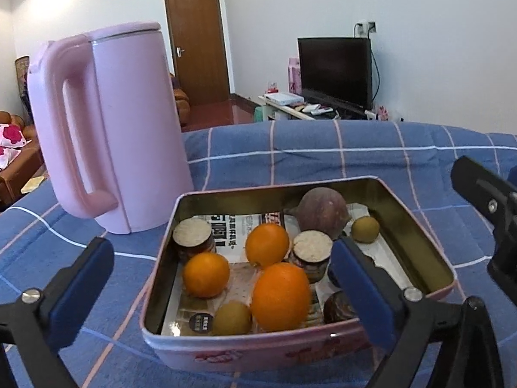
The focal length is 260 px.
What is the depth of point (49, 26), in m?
3.09
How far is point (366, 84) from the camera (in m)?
1.34
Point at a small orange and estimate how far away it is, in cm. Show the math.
Position in the image: (267, 243)
Edge pixels: (259, 266), (275, 223)
Apparent size = sqrt((275 - 259)^2 + (266 - 223)^2) = 46 px
Physical size ≈ 3.7 cm
Depth = focal length * physical size / apparent size = 260 * 3.7 / 46 = 20.9 cm
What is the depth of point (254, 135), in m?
0.35
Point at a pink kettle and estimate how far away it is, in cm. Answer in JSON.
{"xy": [103, 106], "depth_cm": 21.8}
